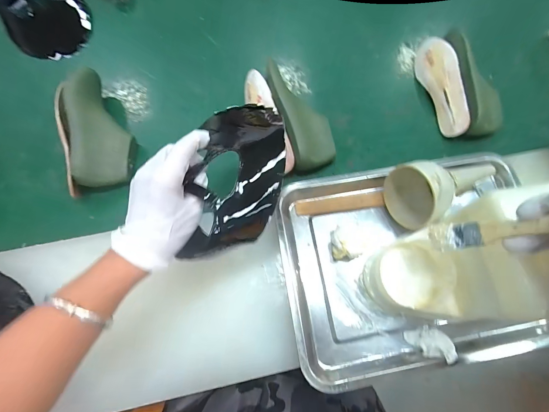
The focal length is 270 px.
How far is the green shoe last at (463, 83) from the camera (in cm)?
53.6
